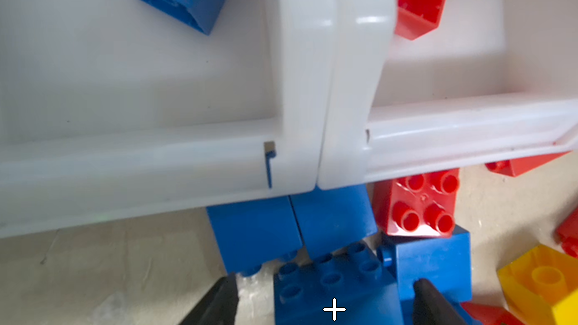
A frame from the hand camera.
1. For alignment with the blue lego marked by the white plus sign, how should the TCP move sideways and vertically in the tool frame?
0.3 cm to the right, 1.1 cm down
